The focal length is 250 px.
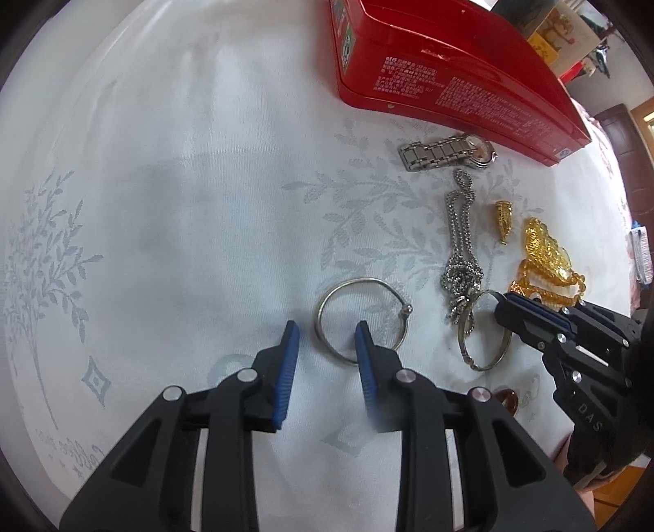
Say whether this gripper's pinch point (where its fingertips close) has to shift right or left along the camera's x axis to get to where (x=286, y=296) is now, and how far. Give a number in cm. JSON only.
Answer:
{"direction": "left", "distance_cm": 2.0}

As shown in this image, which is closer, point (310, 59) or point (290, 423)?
point (290, 423)

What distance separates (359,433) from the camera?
11.4 centimetres

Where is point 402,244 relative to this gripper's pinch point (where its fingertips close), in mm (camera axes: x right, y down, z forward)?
(41, -48, 2)

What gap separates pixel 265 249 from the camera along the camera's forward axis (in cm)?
12.2

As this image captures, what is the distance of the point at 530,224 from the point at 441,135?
0.102 m

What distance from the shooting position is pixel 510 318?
12.3cm

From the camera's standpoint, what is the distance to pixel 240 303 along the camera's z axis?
11.7 centimetres

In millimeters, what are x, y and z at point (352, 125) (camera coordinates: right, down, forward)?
(15, -90, 139)

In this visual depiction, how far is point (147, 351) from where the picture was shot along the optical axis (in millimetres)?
106

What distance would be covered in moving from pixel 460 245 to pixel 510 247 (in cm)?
5.2

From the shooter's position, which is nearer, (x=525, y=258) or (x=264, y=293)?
(x=264, y=293)

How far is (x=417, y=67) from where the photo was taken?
101 millimetres

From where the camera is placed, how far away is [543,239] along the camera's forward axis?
0.149 metres

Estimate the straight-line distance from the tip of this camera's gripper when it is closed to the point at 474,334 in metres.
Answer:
0.090

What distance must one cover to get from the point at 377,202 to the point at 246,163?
0.077m

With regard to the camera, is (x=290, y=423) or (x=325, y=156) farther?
(x=325, y=156)

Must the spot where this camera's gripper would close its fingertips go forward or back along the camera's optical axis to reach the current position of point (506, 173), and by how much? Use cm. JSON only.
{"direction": "forward", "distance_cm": 2.7}

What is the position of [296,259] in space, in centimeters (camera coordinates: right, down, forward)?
(-1.6, -0.5, 12.3)

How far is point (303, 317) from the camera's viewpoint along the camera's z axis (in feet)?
0.394

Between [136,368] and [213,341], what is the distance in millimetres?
56

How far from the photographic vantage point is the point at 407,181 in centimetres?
13.9

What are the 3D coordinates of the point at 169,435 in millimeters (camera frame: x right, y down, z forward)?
(-44, 46, 48)

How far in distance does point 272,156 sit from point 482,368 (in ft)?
0.593

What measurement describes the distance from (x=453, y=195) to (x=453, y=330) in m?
0.084
